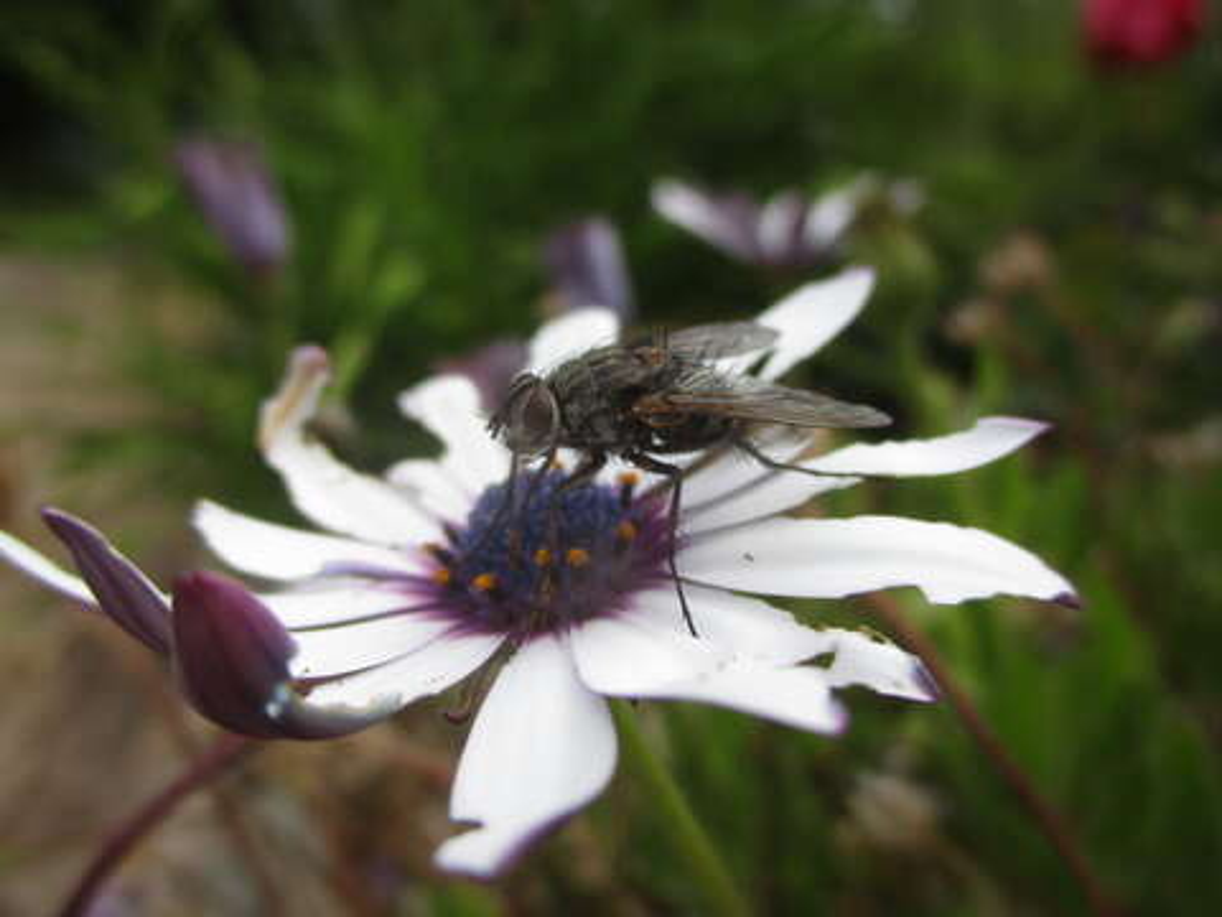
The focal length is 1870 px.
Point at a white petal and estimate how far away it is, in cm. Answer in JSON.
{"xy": [866, 559], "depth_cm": 5.4}
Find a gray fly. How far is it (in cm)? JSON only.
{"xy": [658, 408], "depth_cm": 5.6}
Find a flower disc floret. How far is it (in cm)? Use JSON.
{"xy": [548, 554], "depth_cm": 6.0}
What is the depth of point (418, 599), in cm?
6.1
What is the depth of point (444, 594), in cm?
6.2
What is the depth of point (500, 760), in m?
0.05
